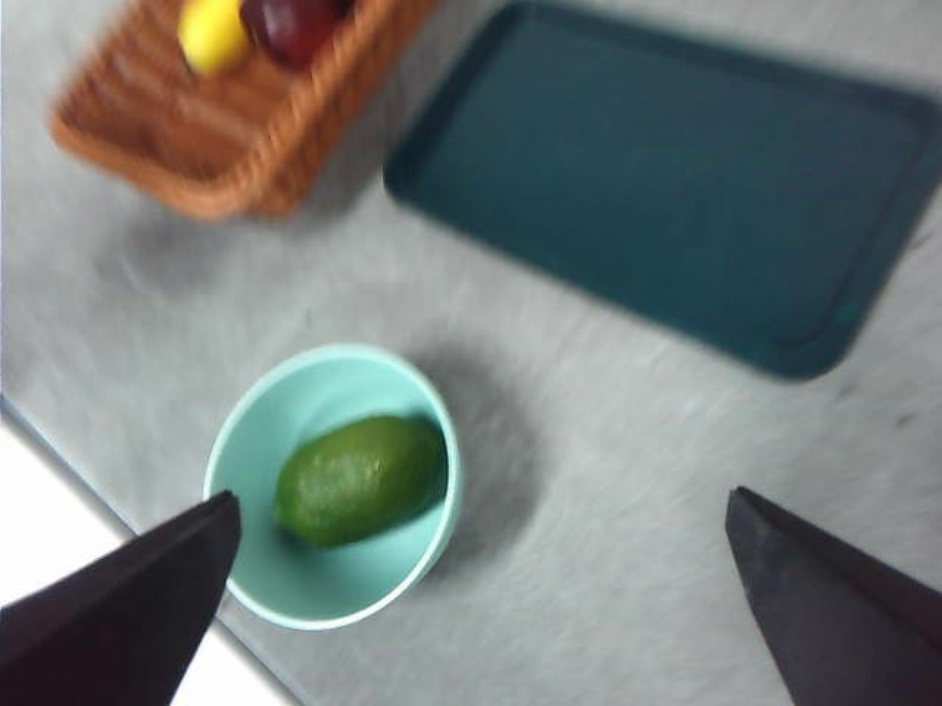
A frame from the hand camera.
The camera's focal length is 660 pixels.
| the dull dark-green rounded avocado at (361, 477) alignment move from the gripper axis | 2.1 inches to the left, then 3.3 inches down |
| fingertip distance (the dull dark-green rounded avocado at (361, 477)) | 6.9 inches |
